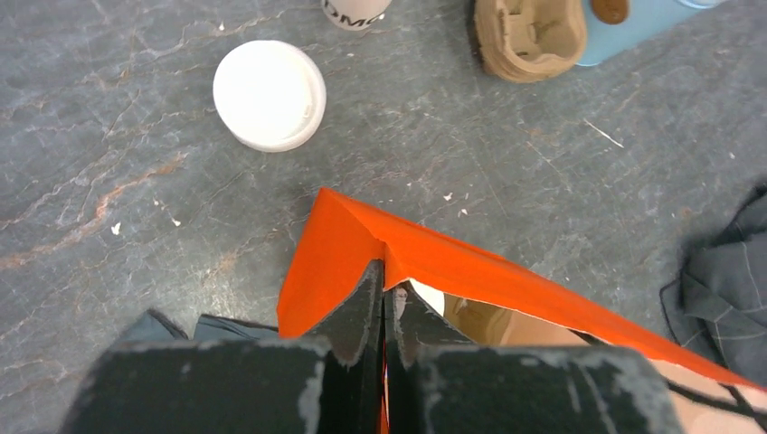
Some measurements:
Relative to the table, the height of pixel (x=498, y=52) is 6.3 centimetres.
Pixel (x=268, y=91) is 4.0 centimetres above the table.
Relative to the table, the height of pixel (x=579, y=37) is 7.0 centimetres.
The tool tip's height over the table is 24.6 centimetres.
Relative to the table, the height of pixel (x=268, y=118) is 3.7 centimetres.
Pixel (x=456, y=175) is 0.0 centimetres above the table.
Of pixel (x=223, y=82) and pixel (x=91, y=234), pixel (x=223, y=82) is higher.
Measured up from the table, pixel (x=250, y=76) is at 4.2 centimetres.
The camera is 39.0 centimetres above the table.
